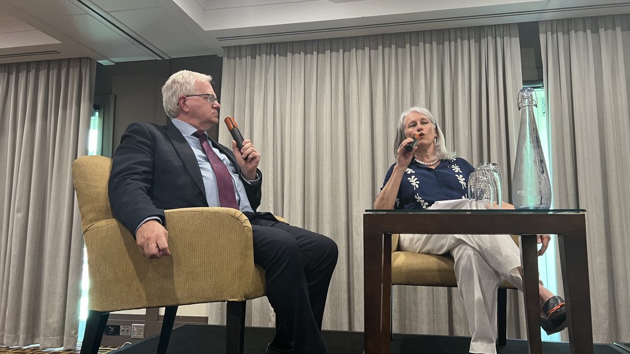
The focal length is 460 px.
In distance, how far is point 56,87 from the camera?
140 inches

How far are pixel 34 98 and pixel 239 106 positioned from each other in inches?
65.4

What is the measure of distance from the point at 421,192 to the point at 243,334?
1.11m

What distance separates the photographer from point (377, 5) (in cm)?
295

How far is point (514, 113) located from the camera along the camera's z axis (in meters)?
2.96

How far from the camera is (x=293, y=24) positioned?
121 inches

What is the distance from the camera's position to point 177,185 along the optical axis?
167cm

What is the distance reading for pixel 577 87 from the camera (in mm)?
2910

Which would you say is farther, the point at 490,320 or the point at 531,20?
the point at 531,20

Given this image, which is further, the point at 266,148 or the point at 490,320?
the point at 266,148

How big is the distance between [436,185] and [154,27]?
2133mm

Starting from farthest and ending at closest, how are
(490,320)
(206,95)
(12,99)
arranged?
(12,99) → (206,95) → (490,320)

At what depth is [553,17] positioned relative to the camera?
116 inches

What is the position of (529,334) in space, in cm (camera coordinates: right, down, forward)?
(65, 48, 140)

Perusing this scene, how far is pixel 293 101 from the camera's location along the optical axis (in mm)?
3295

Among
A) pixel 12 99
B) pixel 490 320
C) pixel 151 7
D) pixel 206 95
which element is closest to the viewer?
pixel 490 320

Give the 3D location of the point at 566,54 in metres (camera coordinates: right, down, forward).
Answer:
(1.62, -0.79, 2.97)

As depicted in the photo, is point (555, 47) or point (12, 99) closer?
point (555, 47)

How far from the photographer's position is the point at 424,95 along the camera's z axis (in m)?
3.10

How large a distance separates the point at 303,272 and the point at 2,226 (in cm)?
298

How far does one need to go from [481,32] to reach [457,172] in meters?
1.32

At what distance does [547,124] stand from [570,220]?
193cm

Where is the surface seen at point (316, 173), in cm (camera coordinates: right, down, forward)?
(1, -3, 318)
